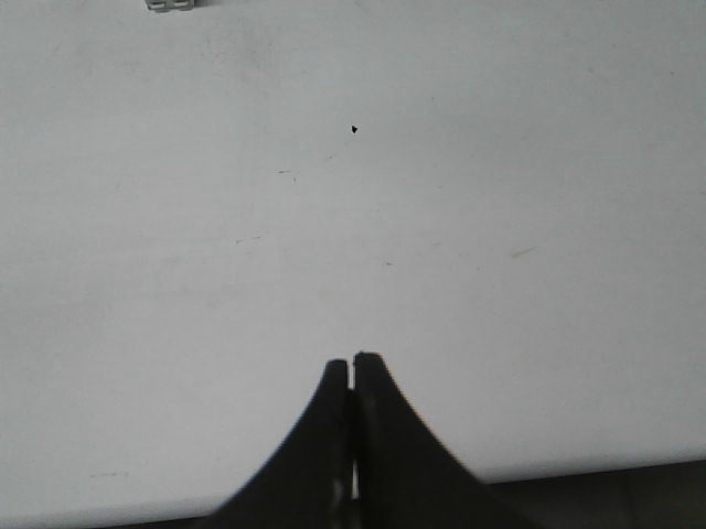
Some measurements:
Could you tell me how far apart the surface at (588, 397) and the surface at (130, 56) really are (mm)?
About 378mm, straight-line.

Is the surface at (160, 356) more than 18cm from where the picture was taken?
yes

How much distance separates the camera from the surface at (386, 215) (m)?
Somewhere near 0.349m.

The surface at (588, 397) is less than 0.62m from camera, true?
yes

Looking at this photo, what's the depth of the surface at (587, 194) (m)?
Estimated at 0.354m.

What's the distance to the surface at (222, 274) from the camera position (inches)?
Roughly 13.2in.

